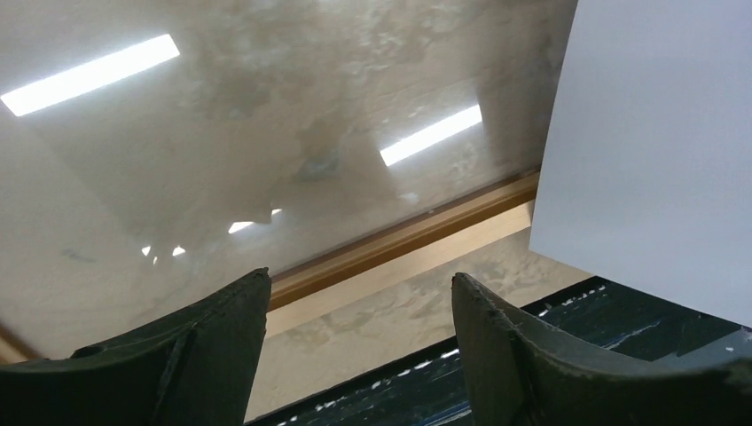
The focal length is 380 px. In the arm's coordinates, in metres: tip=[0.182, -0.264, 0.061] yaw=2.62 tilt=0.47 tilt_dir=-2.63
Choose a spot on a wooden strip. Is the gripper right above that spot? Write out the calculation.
Wooden strip: pixel (369, 255)
Spot straight below the gripper: (341, 226)
Error right in the image ≈ 0.014 m
Error up in the image ≈ -0.018 m
Image right, in the arm's axes = (cos(yaw), sin(yaw)) = (cos(2.62), sin(2.62)) = (-0.867, 0.498)
Image up, in the arm's axes = (-sin(yaw), cos(yaw)) = (-0.498, -0.867)
Move = error right × image right + error up × image up = 0.014 × (-0.867, 0.498) + (-0.018) × (-0.498, -0.867) = (-0.003, 0.023) m
Goal = tip + move = (0.182, -0.264) + (-0.003, 0.023) = (0.179, -0.241) m
Length of the move = √((-0.003)² + 0.023²) = 0.023 m
Lined up (within 0.02 m)? 0.023 ≥ 0.02, so no
